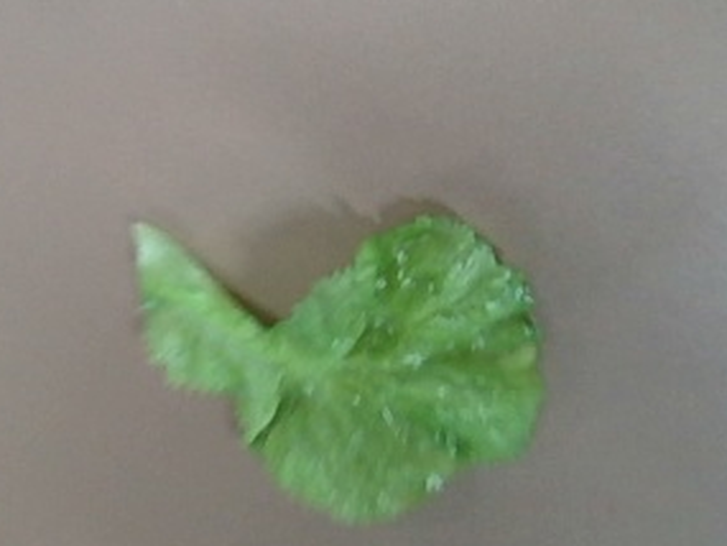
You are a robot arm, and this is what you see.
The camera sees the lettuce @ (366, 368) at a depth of 381 millimetres.
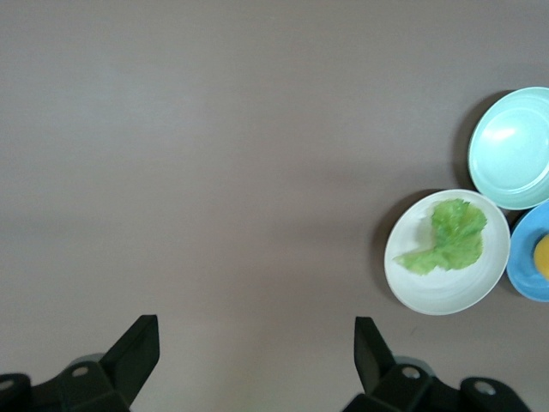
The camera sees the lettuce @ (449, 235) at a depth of 569 millimetres.
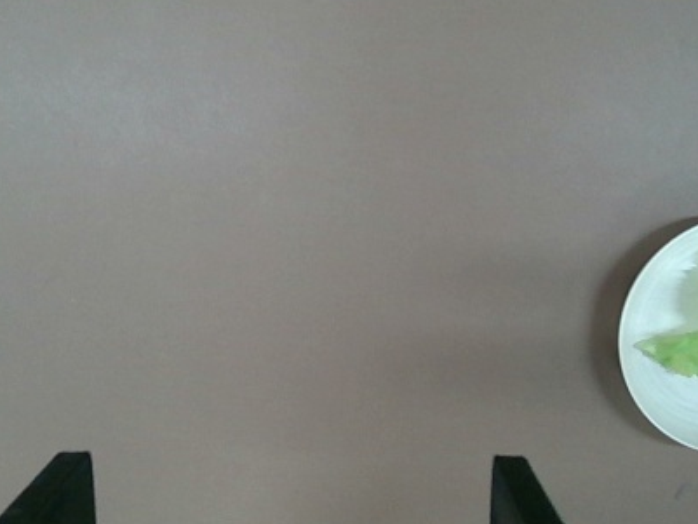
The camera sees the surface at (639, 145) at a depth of 626 millimetres.
